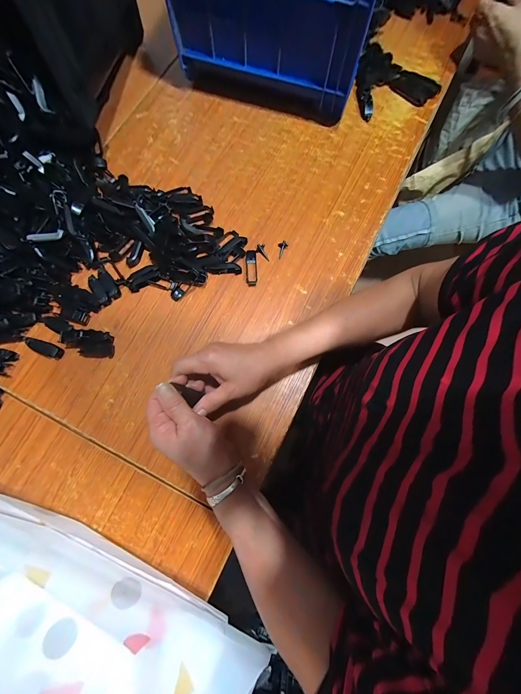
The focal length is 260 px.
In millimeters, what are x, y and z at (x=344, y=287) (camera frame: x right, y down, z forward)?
(134, -94, 420)

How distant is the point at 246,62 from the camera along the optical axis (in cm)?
43.6

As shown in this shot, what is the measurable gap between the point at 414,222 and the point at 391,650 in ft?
2.383

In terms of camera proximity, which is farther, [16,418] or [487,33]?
[487,33]

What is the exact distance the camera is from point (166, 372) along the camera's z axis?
1.263 feet

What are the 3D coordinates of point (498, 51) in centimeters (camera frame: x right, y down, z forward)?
(41.9, -52.2, 46.7)

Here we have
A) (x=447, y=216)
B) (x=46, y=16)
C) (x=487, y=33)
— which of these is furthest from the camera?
(x=447, y=216)

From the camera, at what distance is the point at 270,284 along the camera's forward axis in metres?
0.420

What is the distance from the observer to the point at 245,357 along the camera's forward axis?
1.012ft

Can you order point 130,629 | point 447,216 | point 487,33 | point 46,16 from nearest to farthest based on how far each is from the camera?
point 130,629 < point 46,16 < point 487,33 < point 447,216

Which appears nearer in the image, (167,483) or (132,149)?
(167,483)

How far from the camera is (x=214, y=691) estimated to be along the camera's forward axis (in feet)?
0.938

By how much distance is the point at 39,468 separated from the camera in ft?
1.157

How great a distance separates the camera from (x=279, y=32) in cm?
38.2

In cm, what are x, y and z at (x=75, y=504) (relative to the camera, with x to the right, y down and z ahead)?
(-24.2, 20.6, 34.7)

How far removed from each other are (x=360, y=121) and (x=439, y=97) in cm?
15.2

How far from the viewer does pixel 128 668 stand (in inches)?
10.99

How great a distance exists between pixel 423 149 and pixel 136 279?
915mm

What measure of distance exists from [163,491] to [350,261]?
43.7 centimetres

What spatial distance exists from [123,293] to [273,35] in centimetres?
44.1

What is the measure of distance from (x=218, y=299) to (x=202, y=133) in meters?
0.321

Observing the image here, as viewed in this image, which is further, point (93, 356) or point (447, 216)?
point (447, 216)

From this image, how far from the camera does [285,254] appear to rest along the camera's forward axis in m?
0.430
